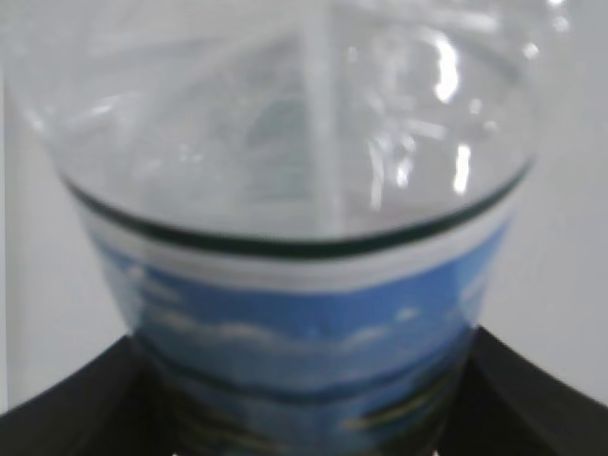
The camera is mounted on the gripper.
camera to point column 7, row 311 distance pls
Tell me briefly.
Close to 39.0 centimetres.
Is point column 71, row 345 less than 20 centimetres out from the lens?
No.
If I'm looking through this camera, how far away is point column 533, row 332? Tell me briefly.
Approximately 34.6 centimetres.
What's the z-distance of point column 20, row 145 from the camera? Tell me briefly.
Roughly 39.8 centimetres.
What is the direct line distance between point column 7, row 311 and point column 15, row 258? Tell me briefly.
roughly 4.4 centimetres
How far into the scene is point column 96, row 346, counting from the camera? Tell me briefly.
It's about 38.2 centimetres away.
distance camera point column 103, row 315
Tell me briefly.
Roughly 38.5 centimetres from the viewpoint.
What's the z-distance of point column 15, row 258 from the camera? Tell me briefly.
Roughly 39.1 centimetres from the viewpoint.
